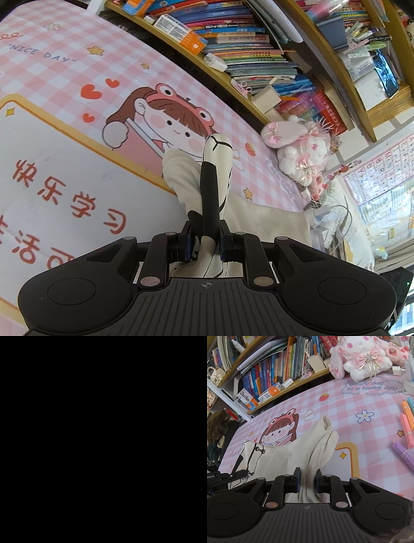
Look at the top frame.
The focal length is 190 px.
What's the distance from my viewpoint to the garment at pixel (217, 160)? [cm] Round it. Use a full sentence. Looking through the camera, the garment at pixel (217, 160) is about 17 cm away.
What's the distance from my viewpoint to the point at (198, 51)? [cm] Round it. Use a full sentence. Looking through the camera, the point at (198, 51) is about 41 cm away.
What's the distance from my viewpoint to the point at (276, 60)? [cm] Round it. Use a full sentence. Looking through the camera, the point at (276, 60) is about 45 cm away.
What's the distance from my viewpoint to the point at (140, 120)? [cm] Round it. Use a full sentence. Looking through the camera, the point at (140, 120) is about 26 cm away.
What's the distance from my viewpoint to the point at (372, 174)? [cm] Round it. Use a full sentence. Looking through the camera, the point at (372, 174) is about 94 cm away.
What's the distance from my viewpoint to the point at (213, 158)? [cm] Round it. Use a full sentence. Looking through the camera, the point at (213, 158) is about 17 cm away.
